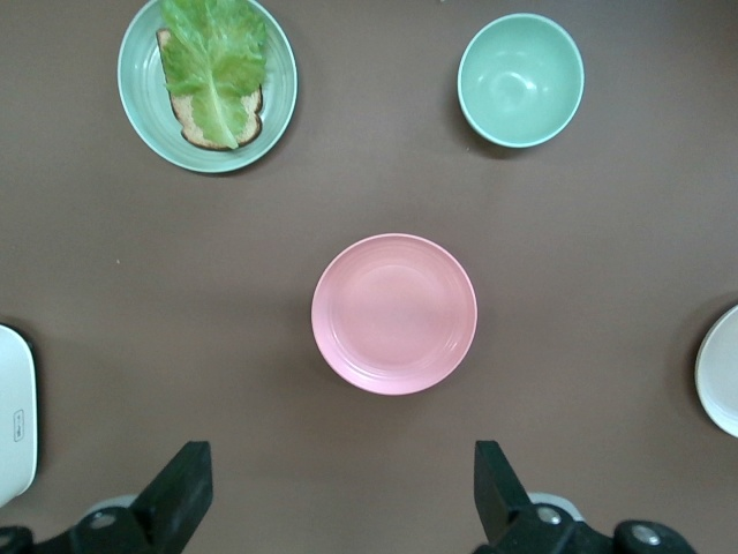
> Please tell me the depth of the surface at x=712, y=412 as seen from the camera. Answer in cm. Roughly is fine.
The surface at x=712, y=412 has a depth from the camera of 56 centimeters.
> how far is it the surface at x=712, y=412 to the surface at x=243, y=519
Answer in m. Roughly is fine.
From the surface at x=712, y=412 to the surface at x=243, y=519 it is 0.62 meters.
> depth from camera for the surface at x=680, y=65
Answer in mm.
The distance between the lens and the surface at x=680, y=65 is 515 millimeters.
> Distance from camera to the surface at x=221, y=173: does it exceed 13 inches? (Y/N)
Y
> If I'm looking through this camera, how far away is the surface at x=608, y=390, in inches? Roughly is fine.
The depth of the surface at x=608, y=390 is 23 inches.
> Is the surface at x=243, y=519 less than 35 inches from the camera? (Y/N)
Y
